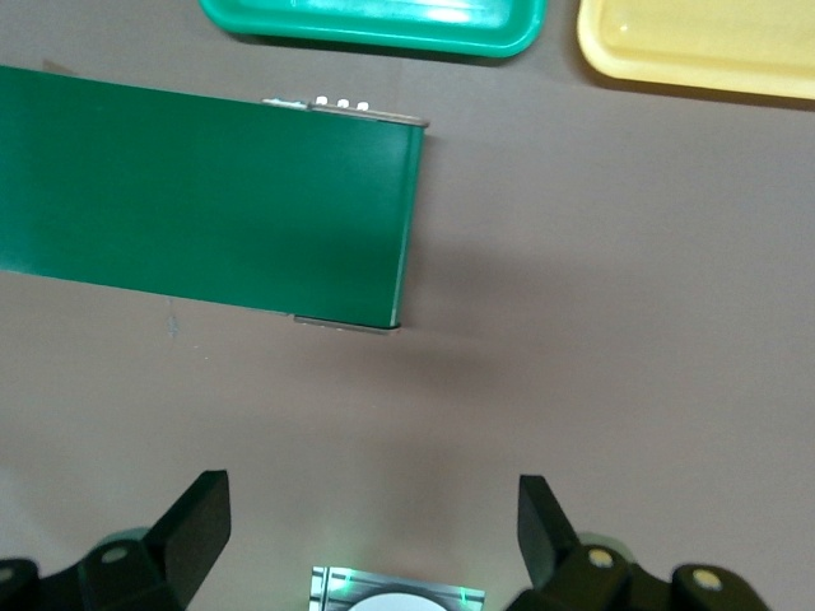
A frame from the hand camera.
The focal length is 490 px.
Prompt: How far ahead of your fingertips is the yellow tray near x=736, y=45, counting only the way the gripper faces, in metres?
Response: 0.227 m.

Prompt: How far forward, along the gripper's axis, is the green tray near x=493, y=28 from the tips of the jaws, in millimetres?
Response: 235 mm.

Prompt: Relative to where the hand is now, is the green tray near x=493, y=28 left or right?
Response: Right.

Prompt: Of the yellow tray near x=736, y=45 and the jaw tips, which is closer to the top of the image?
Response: The yellow tray near x=736, y=45.

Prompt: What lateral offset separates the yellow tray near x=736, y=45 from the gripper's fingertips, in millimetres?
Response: Right: 256 mm.

